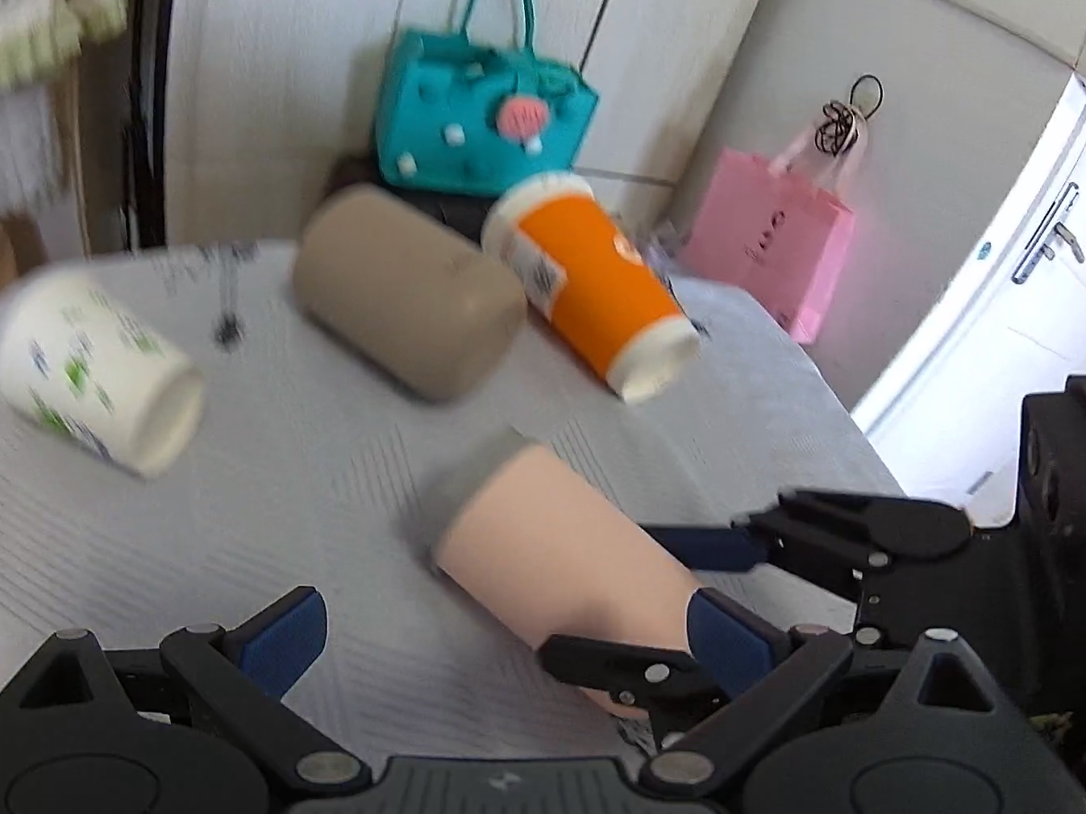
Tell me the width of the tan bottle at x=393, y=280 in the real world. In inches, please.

Approximately 2.9 inches

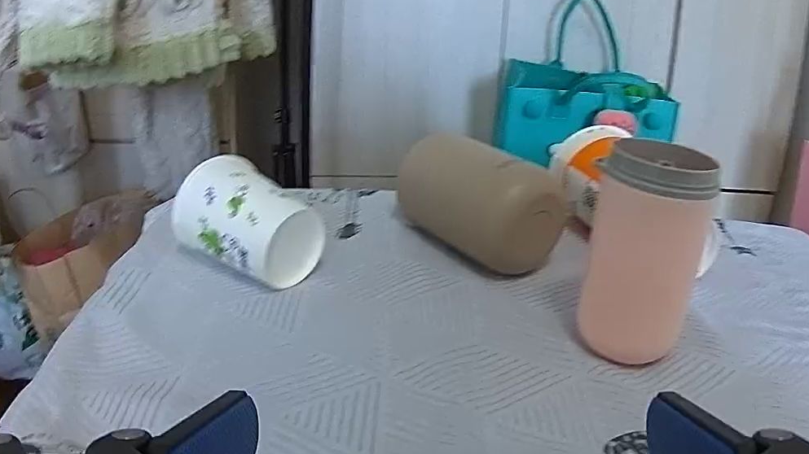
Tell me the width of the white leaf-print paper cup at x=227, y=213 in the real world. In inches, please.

Approximately 2.3 inches

